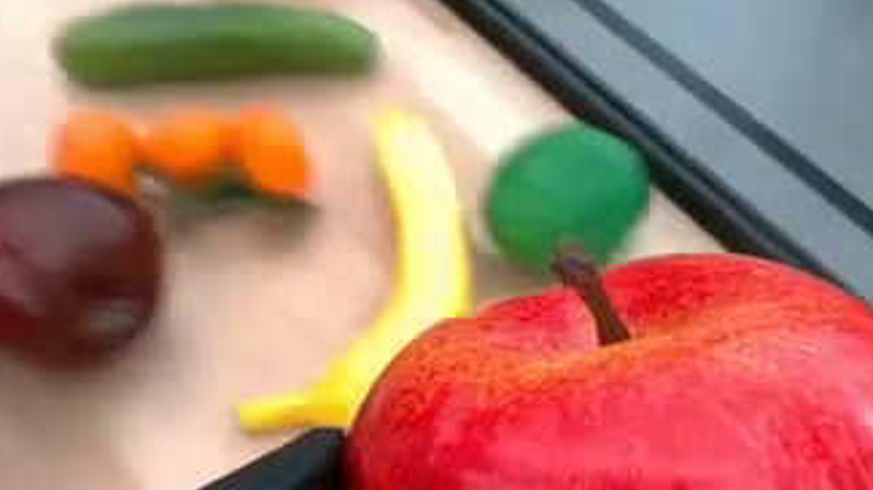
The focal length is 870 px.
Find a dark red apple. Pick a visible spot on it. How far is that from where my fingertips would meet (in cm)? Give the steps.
Where the fingertips would meet: at (651, 459), depth: about 10.9 cm
Dark red apple: at (44, 243), depth: about 31.4 cm
Forward = object depth - fingertip depth = 31.4 - 10.9 = 20.5 cm
Right of the fingertips: about -20.0 cm
Down from the fingertips: about -4.3 cm
Total distance = sqrt(forward^2 + right^2 + down^2) = sqrt(20.5^2 + (-20.0)^2 + (-4.3)^2) = 29.0 cm
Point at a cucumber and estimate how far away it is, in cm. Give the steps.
Location: (141, 41)
Edge pixels: (54, 49), (372, 32)
Apparent size = sqrt((372 - 54)^2 + (49 - 32)^2) = 318 px
Actual size: about 16.2 cm
Distance = focal length * actual size / apparent size = 870 * 16.2 / 318 = 44.3 cm
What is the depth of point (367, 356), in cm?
35.6
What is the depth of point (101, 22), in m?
0.442
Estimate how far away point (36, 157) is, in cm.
42.2
